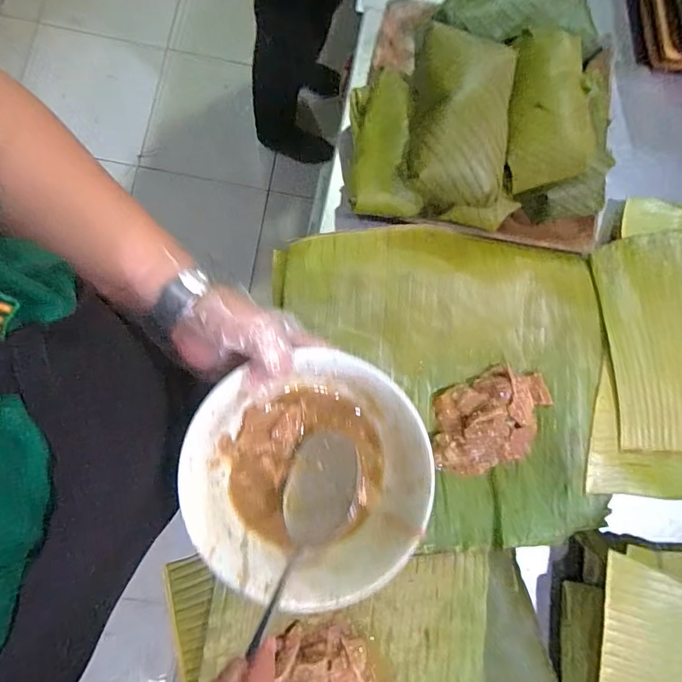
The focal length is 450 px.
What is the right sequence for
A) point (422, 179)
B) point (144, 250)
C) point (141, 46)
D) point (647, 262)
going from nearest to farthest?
point (144, 250) < point (422, 179) < point (647, 262) < point (141, 46)

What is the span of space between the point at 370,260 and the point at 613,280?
10.04 inches

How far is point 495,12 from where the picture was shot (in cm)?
43.5

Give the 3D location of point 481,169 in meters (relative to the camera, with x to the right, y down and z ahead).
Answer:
(0.120, -0.147, 0.386)

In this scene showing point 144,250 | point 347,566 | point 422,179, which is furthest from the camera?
point 422,179

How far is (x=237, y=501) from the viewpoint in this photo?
351 millimetres

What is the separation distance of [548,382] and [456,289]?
13.1 cm

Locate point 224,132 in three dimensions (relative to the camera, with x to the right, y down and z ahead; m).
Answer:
(-0.376, -0.673, 1.416)

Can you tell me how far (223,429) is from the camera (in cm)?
33.7

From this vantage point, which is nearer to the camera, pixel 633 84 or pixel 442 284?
pixel 442 284

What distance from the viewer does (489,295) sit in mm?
463

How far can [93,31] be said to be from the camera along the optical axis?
1490 millimetres

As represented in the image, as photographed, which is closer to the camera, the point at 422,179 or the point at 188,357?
the point at 188,357

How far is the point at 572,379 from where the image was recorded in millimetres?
464

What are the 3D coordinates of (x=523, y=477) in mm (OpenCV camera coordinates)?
(179, 134, 454)

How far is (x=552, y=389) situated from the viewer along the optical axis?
462 millimetres

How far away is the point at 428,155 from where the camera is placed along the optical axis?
37.9 cm

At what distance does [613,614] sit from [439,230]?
38.9cm

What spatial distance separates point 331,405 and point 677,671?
0.395 m

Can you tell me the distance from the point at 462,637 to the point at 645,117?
1.925 ft

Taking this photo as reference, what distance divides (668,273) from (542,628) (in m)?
0.387

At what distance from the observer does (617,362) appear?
0.472 meters
